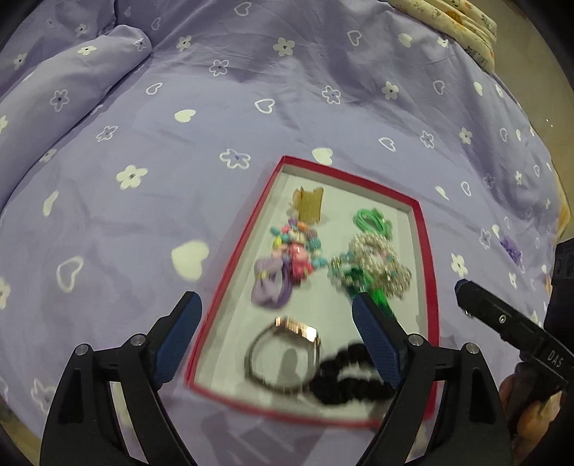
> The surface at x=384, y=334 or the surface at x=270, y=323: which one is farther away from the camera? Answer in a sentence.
The surface at x=270, y=323 is further.
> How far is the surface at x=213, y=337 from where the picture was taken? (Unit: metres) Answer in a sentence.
It's roughly 0.161 meters from the lens.
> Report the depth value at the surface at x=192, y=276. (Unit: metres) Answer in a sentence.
I'd estimate 0.189 meters.
